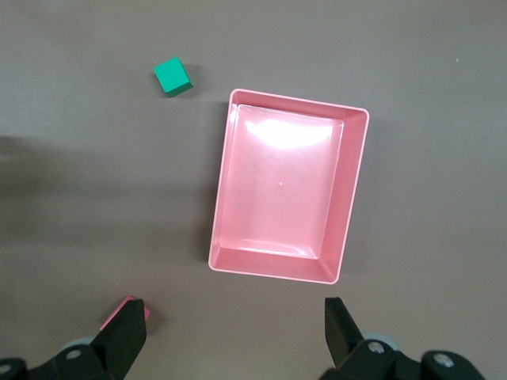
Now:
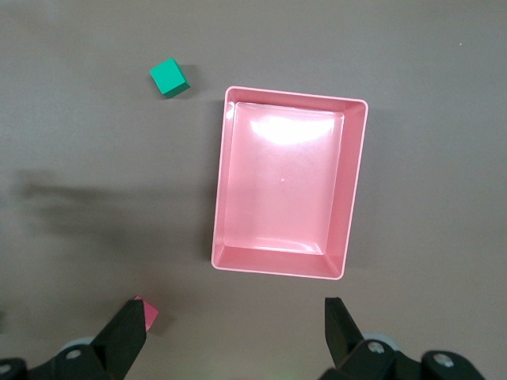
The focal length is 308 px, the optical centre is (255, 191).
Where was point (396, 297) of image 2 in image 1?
[386, 302]
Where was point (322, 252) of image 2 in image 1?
[317, 256]
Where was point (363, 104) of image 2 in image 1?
[364, 113]
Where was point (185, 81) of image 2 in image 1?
[189, 81]
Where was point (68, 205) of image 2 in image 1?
[62, 201]
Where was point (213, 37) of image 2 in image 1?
[218, 39]
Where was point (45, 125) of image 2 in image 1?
[41, 118]
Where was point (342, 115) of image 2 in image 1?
[342, 122]
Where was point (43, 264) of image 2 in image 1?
[33, 260]
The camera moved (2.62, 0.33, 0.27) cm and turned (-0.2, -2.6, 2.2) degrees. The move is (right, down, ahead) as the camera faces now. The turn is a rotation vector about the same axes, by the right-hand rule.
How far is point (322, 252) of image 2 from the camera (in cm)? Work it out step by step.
In image 1: (317, 256)
Lens distortion: small
Corrected for the turn = (317, 256) rotated by (0.2, 2.6, -2.2) degrees = (334, 253)
Disparity in x = 334 - 322 = 12 px
Pixels from centre = 334 - 255 = 79 px
Depth = (focal length * move right - pixels from centre * move ahead) / disparity = (308 * 2.62 - 79 * 0.27) / 12 = (806.96 - 21.33) / 12 = 785.63 / 12 = 65.5 cm
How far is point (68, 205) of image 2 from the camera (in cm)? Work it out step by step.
In image 1: (62, 201)
Lens distortion: small
Corrected for the turn = (62, 201) rotated by (0.2, 2.6, -2.2) degrees = (81, 207)
Disparity in x = 81 - 68 = 13 px
Pixels from centre = 81 - 255 = -174 px
Depth = (focal length * move right - pixels from centre * move ahead) / disparity = (308 * 2.62 - (-174) * 0.27) / 13 = (806.96 - (-46.98)) / 13 = 853.94 / 13 = 65.7 cm
